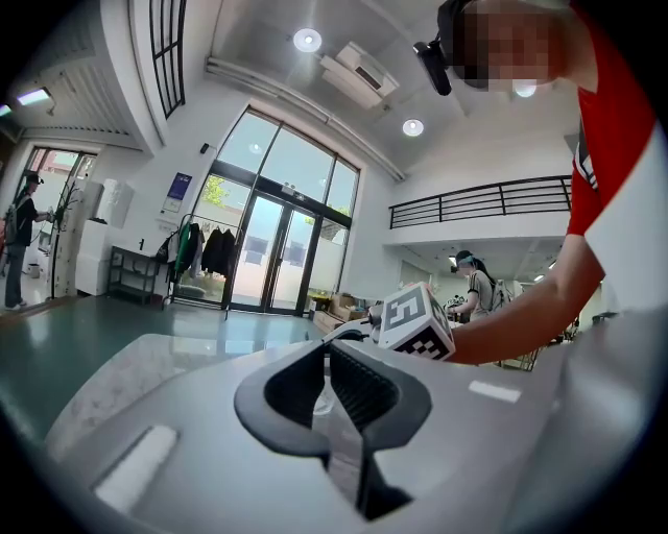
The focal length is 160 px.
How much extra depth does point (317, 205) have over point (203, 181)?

146 centimeters

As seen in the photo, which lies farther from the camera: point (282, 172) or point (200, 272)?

Point (282, 172)

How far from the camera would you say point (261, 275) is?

297 centimeters

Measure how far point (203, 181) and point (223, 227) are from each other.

92 centimeters

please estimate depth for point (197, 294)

231 centimeters

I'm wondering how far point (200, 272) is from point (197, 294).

40 centimeters

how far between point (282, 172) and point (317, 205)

110 centimeters

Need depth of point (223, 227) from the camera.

243 centimeters

